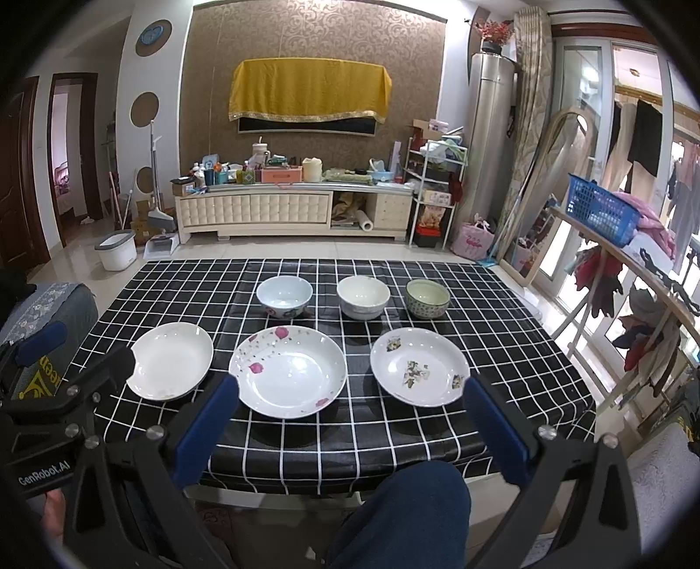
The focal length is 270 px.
sensor-to-pixel (282, 132) distance:
1.7 m.
pixel (286, 124) compared to pixel (366, 164), nearer:
Pixel (286, 124).
spatial distance pixel (366, 164) to pixel (286, 124):
0.7 m.
pixel (380, 100) depth from viewpoint:
1.6 m.
